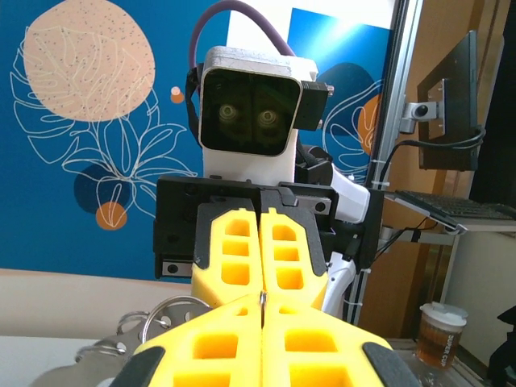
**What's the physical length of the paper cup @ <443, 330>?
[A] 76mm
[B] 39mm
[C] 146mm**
C

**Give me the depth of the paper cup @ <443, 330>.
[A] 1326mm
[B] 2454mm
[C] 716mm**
C

